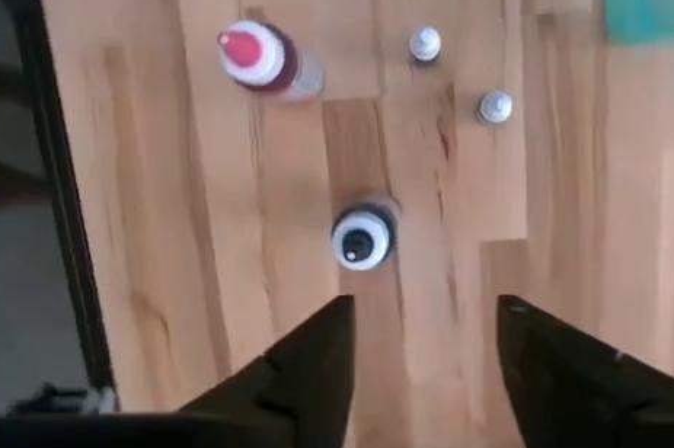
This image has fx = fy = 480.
| the dark-topped bottle at pixel column 366, row 239 left-right relation to gripper | left |
| remaining stroke from the gripper tips to the dark-topped bottle at pixel column 366, row 239 (inches) | 4.8 |
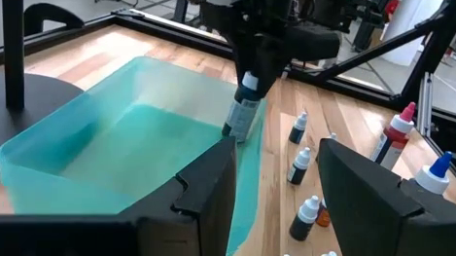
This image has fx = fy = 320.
| the small dark food coloring bottle at pixel column 240, row 111 left-right relation to gripper | left |
| remaining stroke from the gripper tips to the small dark food coloring bottle at pixel column 240, row 111 (inches) | 11.2 |
